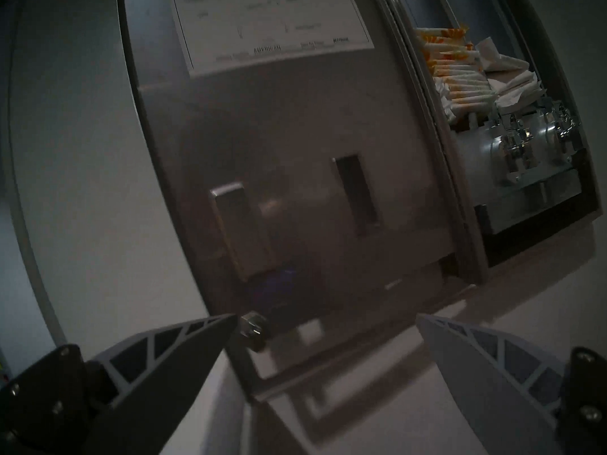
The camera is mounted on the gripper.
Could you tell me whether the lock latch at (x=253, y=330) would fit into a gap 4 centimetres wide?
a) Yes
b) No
a) Yes
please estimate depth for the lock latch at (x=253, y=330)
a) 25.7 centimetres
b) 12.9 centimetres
a) 25.7 centimetres
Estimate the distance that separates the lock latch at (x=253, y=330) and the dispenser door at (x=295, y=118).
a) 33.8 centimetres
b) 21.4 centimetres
b) 21.4 centimetres
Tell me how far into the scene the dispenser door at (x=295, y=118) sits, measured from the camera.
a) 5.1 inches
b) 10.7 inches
b) 10.7 inches
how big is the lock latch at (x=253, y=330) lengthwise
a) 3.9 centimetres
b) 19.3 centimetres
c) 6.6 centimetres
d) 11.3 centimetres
a) 3.9 centimetres
